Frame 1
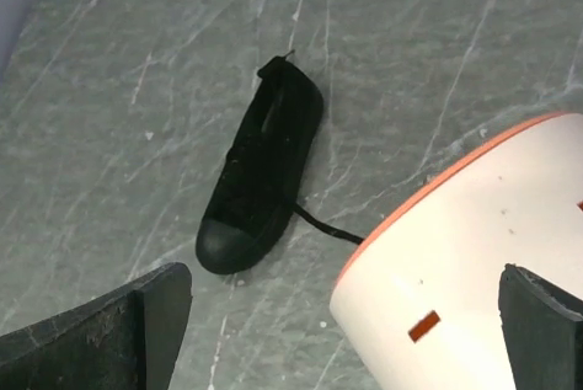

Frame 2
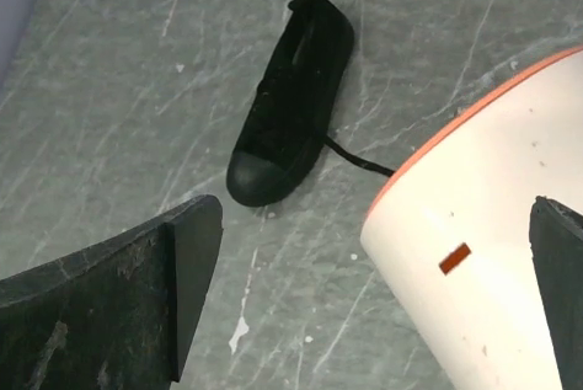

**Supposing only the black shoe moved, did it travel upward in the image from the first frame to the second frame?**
yes

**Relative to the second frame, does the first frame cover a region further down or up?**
up

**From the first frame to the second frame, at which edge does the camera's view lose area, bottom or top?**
top

